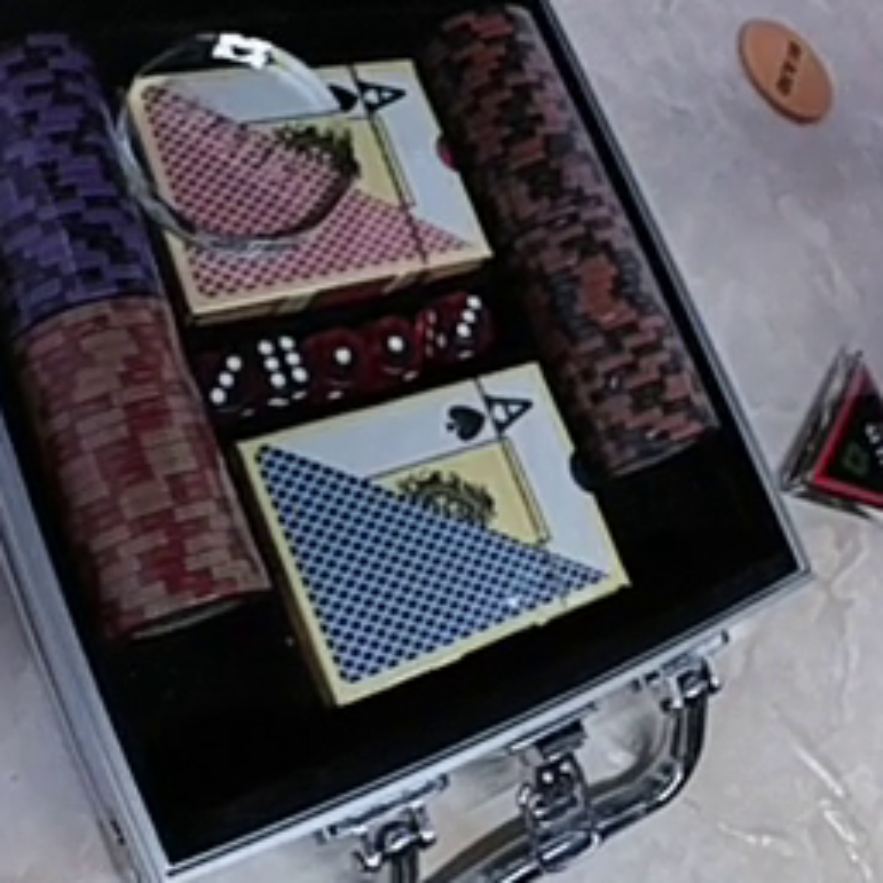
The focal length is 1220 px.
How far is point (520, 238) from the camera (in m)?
0.334
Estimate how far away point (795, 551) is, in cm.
34.0
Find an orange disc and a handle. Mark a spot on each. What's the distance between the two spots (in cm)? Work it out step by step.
Orange disc: at (781, 63), depth ≈ 48.5 cm
Handle: at (568, 819), depth ≈ 28.9 cm
Gap in the image plane ≈ 25.9 cm
Depth gap = 48.5 - 28.9 = 19.6 cm
Total distance = √(gap in the image plane² + depth gap²) = √(25.9² + 19.6²) = 32.5 cm
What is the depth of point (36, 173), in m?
0.251
